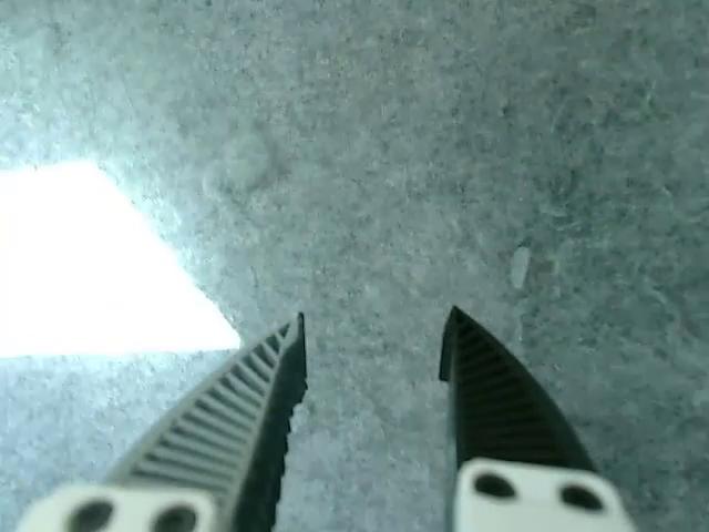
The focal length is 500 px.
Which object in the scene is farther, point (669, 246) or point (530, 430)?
point (669, 246)

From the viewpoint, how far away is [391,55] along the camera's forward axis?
11.55 inches

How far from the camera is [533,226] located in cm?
27.6

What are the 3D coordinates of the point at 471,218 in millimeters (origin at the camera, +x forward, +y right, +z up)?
(281, 67, 28)

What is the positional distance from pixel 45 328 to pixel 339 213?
203 millimetres

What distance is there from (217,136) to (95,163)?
83 millimetres

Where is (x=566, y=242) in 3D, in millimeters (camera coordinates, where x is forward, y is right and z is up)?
(273, 116, 14)

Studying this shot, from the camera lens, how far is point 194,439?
9.1 cm

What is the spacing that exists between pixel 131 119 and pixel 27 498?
251 millimetres

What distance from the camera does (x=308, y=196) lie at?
0.973 ft

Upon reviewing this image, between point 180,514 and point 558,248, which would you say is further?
point 558,248

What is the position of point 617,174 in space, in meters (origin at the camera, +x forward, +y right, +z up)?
(0.270, 0.142, 0.050)

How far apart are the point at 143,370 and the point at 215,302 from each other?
2.48 inches

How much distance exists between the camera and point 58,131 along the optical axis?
1.065 ft

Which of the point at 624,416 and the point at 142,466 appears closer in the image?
the point at 142,466

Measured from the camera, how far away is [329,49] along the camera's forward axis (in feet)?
0.983

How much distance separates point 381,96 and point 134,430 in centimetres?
25.1

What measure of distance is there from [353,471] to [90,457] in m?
0.166

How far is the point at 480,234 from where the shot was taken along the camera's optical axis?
0.920ft

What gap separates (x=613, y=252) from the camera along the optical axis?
26.9 cm

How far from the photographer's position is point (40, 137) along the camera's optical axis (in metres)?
0.327
